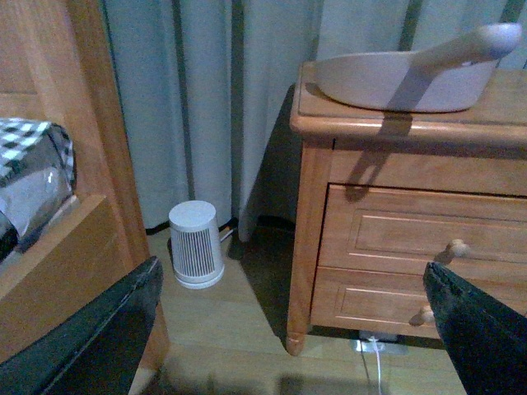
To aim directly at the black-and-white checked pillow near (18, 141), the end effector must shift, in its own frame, down.
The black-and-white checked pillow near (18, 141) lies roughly 35.9 cm from the fingertips.
